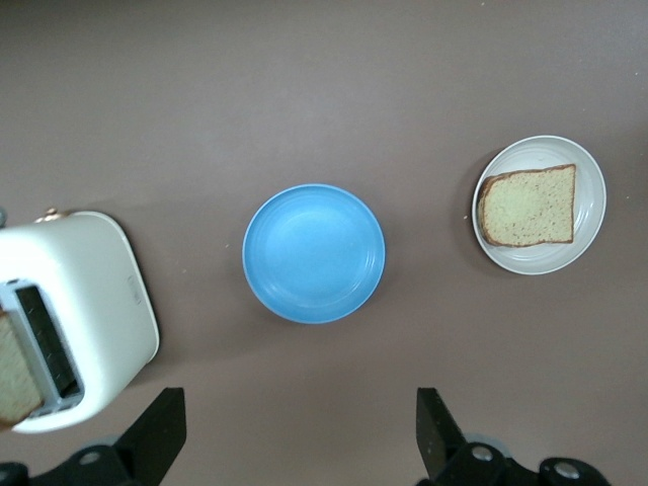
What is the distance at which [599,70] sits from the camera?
1.796ft

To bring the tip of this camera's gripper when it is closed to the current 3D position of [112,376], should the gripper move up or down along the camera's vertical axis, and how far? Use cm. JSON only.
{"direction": "down", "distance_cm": 8.3}

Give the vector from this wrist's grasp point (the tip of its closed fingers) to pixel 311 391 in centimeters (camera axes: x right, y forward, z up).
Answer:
(-1.4, 44.5, -16.2)

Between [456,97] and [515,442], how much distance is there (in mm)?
561

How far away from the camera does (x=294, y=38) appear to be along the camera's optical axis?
0.52 m

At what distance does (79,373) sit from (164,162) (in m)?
0.28

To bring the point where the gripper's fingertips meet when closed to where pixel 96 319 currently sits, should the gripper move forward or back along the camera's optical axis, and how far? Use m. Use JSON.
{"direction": "forward", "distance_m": 0.263}

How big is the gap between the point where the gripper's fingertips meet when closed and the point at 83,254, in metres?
0.38

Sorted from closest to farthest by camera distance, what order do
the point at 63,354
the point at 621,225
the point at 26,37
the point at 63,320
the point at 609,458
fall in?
the point at 63,320
the point at 63,354
the point at 26,37
the point at 621,225
the point at 609,458

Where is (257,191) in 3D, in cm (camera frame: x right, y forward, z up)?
(-9.7, 55.1, 7.8)

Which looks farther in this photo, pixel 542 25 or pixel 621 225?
pixel 621 225

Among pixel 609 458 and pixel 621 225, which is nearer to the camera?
pixel 621 225

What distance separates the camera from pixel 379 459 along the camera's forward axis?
2.093ft

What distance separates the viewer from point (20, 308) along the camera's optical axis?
406mm

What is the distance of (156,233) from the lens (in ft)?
1.81

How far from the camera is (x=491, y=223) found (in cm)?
55.8

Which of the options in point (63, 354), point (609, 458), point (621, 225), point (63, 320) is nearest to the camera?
point (63, 320)

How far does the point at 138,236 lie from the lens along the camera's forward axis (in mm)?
552

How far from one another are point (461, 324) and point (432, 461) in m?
0.51

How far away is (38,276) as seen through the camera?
0.40 metres

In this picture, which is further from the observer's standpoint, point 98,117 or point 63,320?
point 98,117

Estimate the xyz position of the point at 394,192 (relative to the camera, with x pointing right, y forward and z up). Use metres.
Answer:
(0.096, 0.563, 0.078)

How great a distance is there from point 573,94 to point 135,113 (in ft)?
2.00

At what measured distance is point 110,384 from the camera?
43.5cm

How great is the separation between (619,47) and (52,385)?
0.84m

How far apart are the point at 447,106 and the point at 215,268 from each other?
0.40 metres

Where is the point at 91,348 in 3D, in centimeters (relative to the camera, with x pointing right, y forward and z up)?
(-25.2, 41.6, -10.9)
